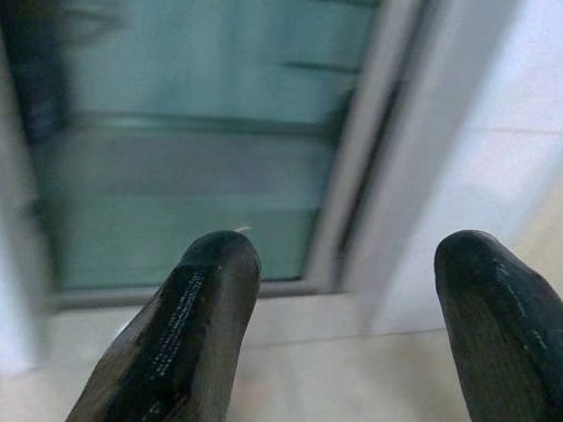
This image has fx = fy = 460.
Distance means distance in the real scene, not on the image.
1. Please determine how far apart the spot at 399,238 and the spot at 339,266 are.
246 millimeters
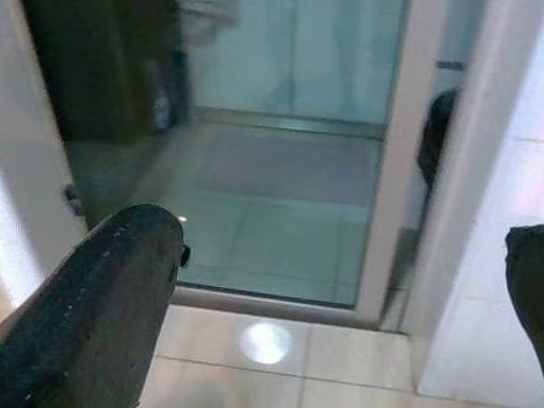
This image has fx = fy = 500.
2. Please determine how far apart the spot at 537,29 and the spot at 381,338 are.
687 millimeters
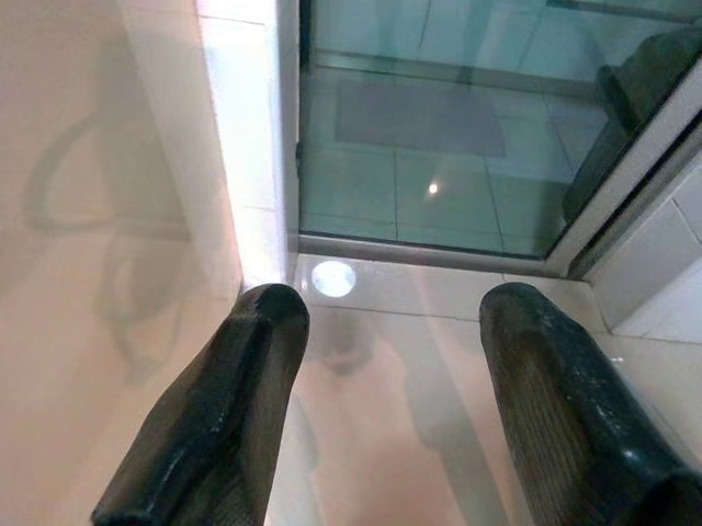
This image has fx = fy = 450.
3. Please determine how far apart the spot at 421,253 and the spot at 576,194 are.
347 millimeters
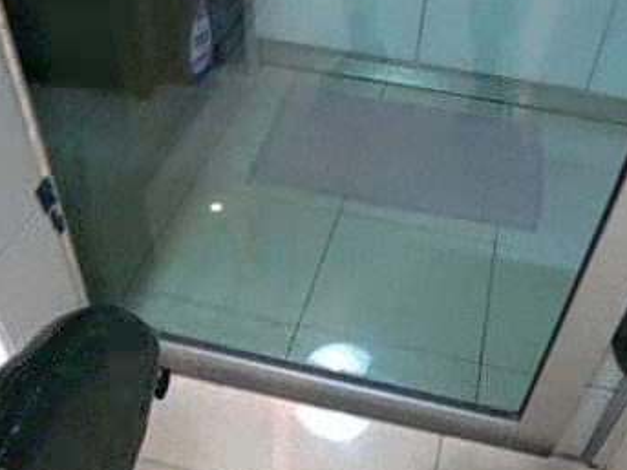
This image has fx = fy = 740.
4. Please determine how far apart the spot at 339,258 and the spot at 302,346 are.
154 millimeters
